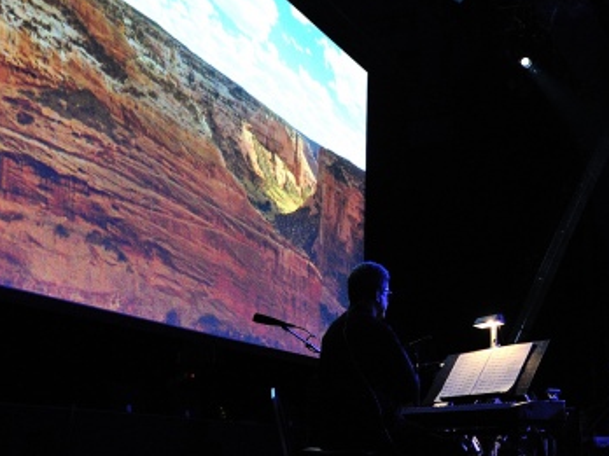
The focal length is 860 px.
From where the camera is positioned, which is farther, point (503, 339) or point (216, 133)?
point (503, 339)

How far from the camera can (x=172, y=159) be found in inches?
221

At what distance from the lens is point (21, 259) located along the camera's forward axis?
15.0 ft

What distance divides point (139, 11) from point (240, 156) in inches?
49.8

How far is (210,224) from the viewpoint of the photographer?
5843 millimetres

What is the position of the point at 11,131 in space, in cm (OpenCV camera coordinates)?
(-149, -49, 458)

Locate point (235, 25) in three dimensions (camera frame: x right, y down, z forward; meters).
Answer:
(-0.49, -1.48, 6.38)

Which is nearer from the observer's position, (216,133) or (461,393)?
(461,393)

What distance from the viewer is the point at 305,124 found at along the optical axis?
7.10 m

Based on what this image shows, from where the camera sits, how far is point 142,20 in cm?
549

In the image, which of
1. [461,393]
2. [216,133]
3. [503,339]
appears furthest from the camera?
[503,339]

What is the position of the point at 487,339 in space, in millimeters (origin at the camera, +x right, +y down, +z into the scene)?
(1956, 1198, 9011)

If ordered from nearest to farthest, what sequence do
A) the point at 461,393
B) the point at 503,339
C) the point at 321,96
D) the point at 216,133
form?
the point at 461,393
the point at 216,133
the point at 321,96
the point at 503,339

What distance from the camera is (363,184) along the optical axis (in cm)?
803

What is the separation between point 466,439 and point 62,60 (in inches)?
119

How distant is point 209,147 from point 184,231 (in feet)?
2.23

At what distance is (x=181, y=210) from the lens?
18.4 feet

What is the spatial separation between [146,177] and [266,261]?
1.36 m

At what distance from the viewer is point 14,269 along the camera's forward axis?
4.55m

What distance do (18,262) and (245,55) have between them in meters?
2.59

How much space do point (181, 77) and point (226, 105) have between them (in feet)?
1.62

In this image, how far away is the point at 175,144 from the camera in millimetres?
5649

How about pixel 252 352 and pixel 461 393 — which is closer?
pixel 461 393
